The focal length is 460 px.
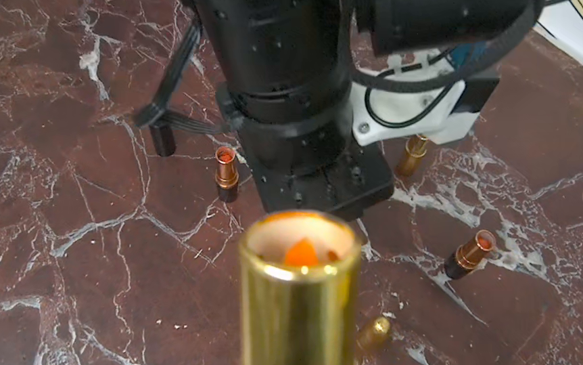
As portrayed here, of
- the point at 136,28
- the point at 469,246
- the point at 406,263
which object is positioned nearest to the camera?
the point at 469,246

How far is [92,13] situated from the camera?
528 mm

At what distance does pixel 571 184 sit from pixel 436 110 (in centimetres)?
31.0

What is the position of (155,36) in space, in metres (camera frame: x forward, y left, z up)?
(0.518, 0.155, 0.156)

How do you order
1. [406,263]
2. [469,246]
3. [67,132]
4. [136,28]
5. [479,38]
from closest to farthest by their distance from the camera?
[479,38] → [469,246] → [406,263] → [67,132] → [136,28]

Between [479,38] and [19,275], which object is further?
[19,275]

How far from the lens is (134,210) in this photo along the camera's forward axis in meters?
0.418

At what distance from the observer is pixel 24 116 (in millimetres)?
455

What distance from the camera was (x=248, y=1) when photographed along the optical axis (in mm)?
154

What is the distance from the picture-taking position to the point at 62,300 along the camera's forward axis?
37.7cm

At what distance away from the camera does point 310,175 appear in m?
0.235

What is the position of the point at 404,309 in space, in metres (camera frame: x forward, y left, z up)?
(0.398, -0.097, -0.101)

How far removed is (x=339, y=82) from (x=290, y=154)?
4.0cm

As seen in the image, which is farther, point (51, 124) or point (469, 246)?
point (51, 124)

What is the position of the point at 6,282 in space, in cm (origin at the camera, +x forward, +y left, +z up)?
(37.9, 23.6, -7.6)

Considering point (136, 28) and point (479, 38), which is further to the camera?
point (136, 28)

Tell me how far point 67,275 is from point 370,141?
288 mm

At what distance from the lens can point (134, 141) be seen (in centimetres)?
45.2

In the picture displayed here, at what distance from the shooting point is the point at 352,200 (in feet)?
0.752

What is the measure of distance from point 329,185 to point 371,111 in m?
0.044

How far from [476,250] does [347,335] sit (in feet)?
1.095

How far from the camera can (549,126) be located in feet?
1.655

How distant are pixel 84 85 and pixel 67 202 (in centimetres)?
12.9
